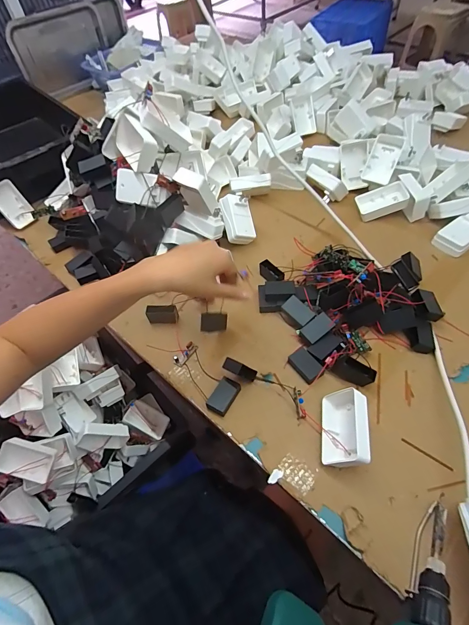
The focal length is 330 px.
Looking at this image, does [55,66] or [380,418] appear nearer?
[380,418]

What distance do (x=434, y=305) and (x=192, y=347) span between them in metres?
0.369

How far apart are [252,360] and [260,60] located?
943mm

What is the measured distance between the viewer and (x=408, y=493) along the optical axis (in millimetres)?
381

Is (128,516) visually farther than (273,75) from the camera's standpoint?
No

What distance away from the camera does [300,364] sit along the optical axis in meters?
0.489

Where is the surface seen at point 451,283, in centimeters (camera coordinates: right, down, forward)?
(37.0, -4.7, 57.3)

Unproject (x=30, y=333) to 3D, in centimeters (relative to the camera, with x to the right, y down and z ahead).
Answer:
(-23.3, 2.5, 37.8)

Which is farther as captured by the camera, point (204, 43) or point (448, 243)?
point (204, 43)

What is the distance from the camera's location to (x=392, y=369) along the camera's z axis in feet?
1.581

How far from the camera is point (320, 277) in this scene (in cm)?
54.2

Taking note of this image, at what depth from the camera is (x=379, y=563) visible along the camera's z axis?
0.343 metres

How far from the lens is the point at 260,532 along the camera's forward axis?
482 millimetres

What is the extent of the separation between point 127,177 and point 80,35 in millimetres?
933

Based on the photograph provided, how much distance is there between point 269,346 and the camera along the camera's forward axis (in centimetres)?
52.8

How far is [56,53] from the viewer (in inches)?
44.49

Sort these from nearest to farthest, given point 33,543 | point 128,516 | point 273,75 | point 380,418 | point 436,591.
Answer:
point 436,591 < point 33,543 < point 380,418 < point 128,516 < point 273,75

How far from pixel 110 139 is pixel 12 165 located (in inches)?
11.75

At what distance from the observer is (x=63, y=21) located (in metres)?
1.072

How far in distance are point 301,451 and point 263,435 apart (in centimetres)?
5.2

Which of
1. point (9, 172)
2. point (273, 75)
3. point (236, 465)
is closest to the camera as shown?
point (9, 172)

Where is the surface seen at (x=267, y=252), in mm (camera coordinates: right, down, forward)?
(63, -113, 653)

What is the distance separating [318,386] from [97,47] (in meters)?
1.372
